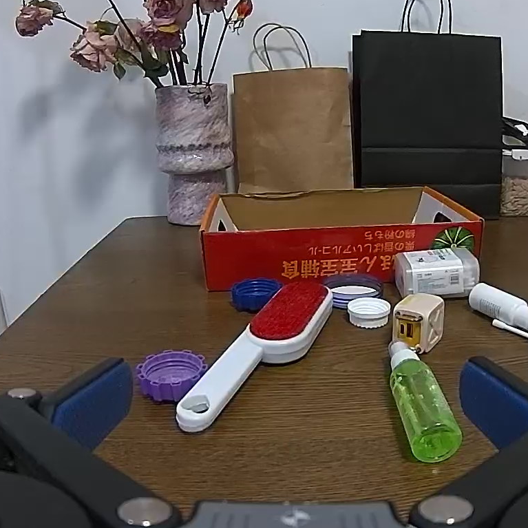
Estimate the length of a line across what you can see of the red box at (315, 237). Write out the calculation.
Physical size ≈ 32.8 cm
Opposite edges: (200, 244), (483, 228)
Size in pixels = √((483 − 200)² + (244 − 228)²) = 283 px
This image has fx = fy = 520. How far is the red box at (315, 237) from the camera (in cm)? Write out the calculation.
Depth = focal length × physical size / size in pixels = 520 × 32.8 / 283 = 60.3 cm
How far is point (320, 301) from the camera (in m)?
0.47
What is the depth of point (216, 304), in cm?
54.2
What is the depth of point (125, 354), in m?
0.44
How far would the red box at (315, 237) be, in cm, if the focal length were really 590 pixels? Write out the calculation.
Depth = focal length × physical size / size in pixels = 590 × 32.8 / 283 = 68.4 cm
